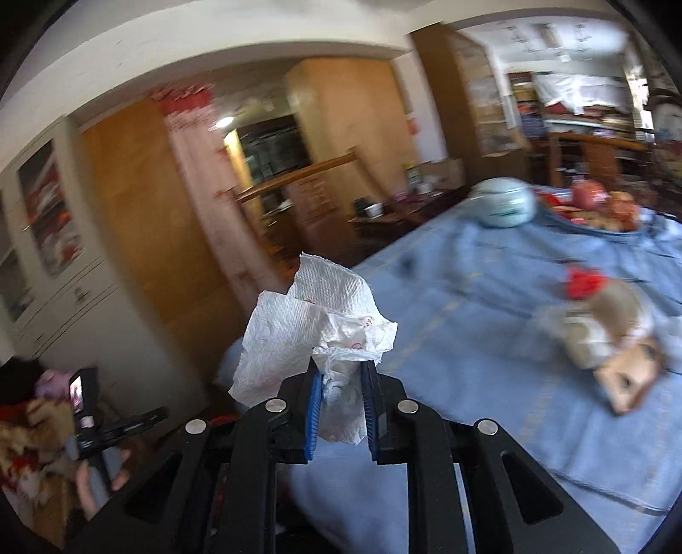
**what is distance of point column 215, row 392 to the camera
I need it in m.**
I'd estimate 1.422 m.

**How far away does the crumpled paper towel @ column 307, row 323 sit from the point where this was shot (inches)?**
That's 5.5 in.

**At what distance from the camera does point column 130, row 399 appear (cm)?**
Its depth is about 97.8 cm.

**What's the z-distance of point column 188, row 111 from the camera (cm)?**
It's about 110.8 cm away.

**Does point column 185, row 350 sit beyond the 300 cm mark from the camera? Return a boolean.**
False

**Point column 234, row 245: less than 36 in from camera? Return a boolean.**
False

